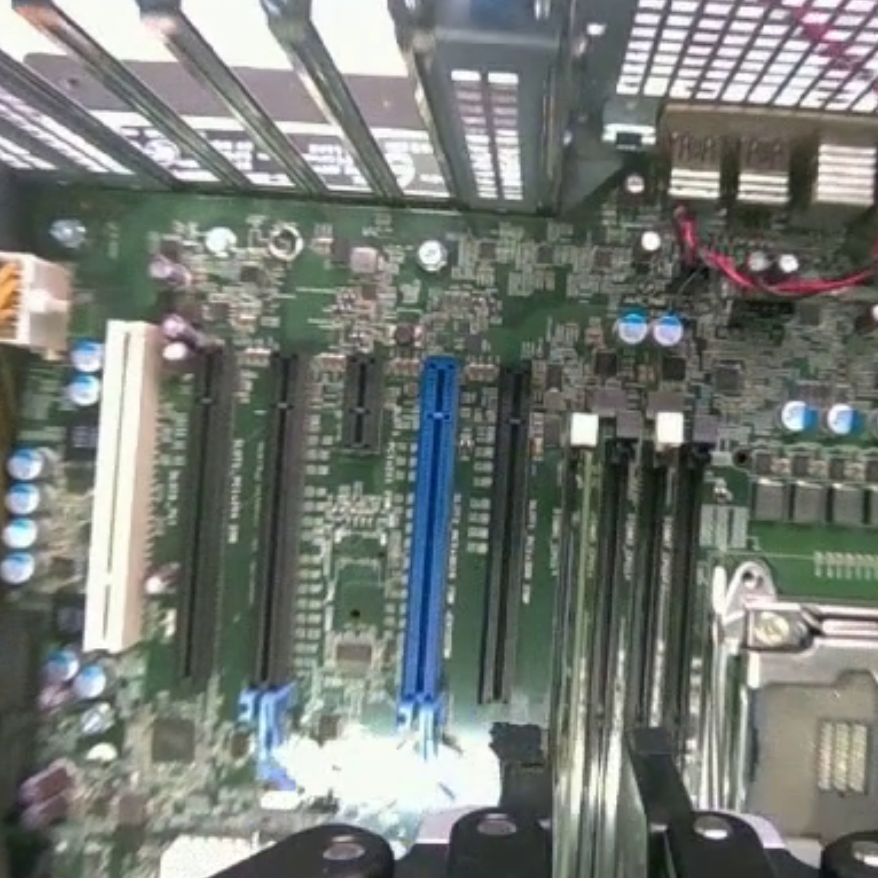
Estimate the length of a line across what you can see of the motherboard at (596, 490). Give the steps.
True size ~ 18.0 cm
Edge pixels: (588, 206), (608, 870)
Apparent size = sqrt((608 - 588)**2 + (870 - 206)**2) = 664 px
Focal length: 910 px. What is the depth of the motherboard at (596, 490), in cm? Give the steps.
Depth = focal length * true size / apparent size = 910 * 18.0 / 664 = 24.7 cm
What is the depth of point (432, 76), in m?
0.157
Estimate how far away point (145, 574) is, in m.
0.242
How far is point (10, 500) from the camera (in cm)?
23.6
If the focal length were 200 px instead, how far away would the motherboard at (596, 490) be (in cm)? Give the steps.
Depth = focal length * true size / apparent size = 200 * 18.0 / 664 = 5.4 cm
